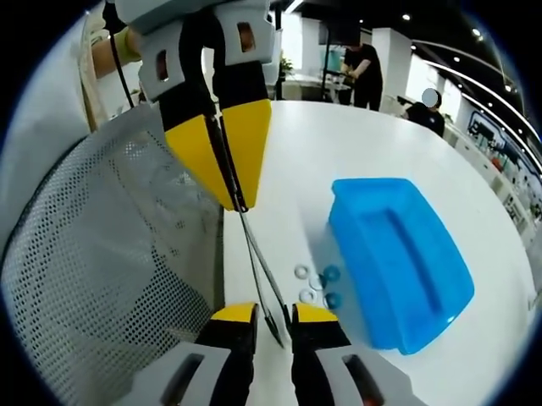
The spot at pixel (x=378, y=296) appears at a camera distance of 116mm.
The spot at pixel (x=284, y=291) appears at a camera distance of 153mm.
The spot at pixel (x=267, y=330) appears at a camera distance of 128mm.
